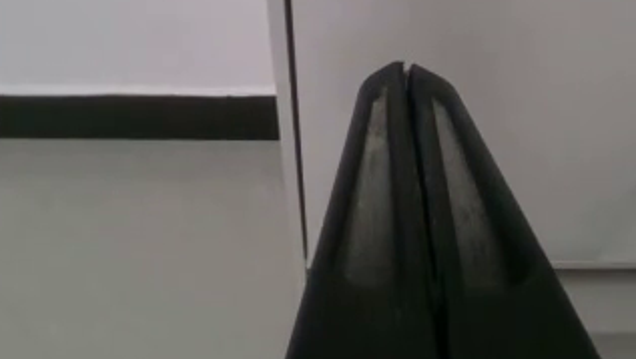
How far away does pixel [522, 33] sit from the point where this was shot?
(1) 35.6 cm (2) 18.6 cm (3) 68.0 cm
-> 1
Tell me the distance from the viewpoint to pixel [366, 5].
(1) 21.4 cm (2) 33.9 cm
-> 2
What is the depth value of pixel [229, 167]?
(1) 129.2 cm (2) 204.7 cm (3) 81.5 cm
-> 3
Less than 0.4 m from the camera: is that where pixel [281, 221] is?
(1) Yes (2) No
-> 2
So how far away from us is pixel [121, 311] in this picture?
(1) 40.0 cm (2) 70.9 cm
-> 2
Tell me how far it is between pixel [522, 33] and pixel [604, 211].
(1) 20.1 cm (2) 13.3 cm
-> 1
